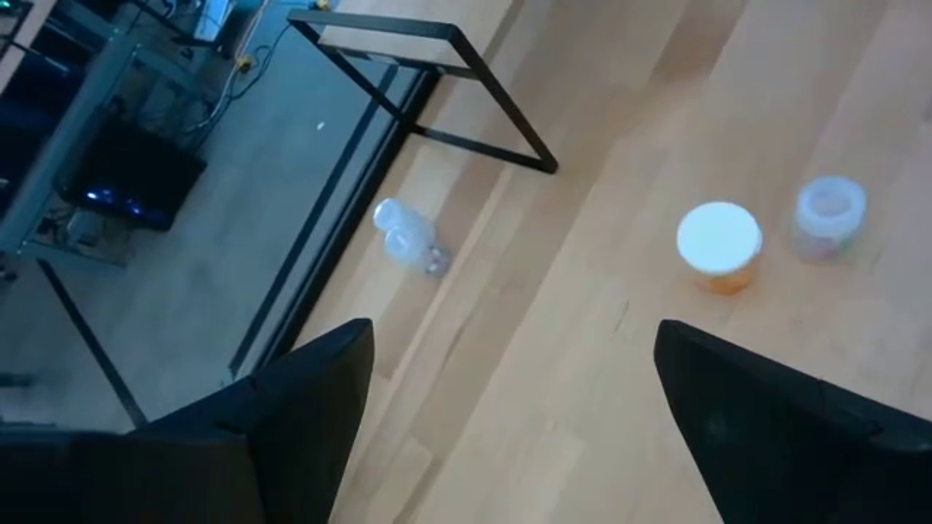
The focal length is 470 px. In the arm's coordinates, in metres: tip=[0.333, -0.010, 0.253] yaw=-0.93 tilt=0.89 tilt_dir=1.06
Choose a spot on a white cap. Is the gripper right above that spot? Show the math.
White cap: pixel (721, 240)
Spot straight below the gripper: (660, 438)
Offset right in the image ≈ 0.061 m
Offset up in the image ≈ 0.104 m
Image right, in the arm's axes = (cos(yaw), sin(yaw)) = (cos(-0.93), sin(-0.93)) = (0.598, -0.802)
Image up, in the arm's axes = (-sin(yaw), cos(yaw)) = (0.802, 0.598)
Move = offset right × image right + offset up × image up = 0.061 × (0.598, -0.802) + 0.104 × (0.802, 0.598) = (0.120, 0.013) m
Goal = tip + move = (0.333, -0.010) + (0.120, 0.013) = (0.453, 0.003) m
Length of the move = √(0.120² + 0.013²) = 0.121 m
Lined up (within 0.02 m)? 0.121 ≥ 0.02, so no
